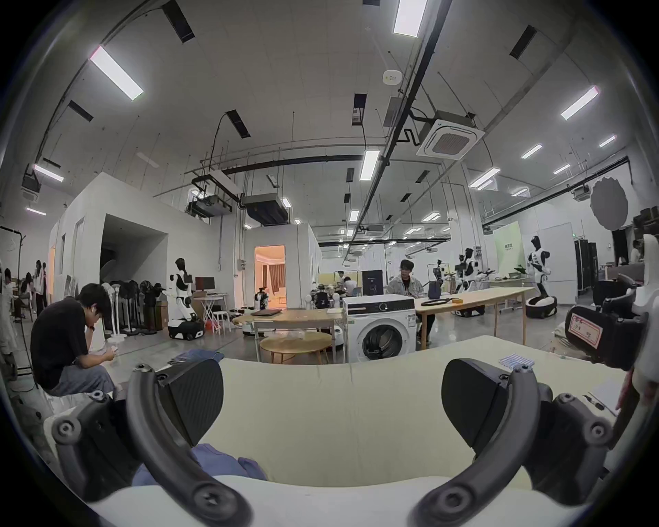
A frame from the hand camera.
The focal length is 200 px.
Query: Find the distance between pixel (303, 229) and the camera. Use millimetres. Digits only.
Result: 6816
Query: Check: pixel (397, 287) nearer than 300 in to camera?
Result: Yes
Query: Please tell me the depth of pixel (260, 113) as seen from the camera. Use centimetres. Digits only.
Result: 393.4
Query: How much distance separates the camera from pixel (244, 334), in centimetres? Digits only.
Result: 375.0
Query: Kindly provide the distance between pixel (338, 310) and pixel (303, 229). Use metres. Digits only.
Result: 5.318
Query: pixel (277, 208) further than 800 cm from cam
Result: No
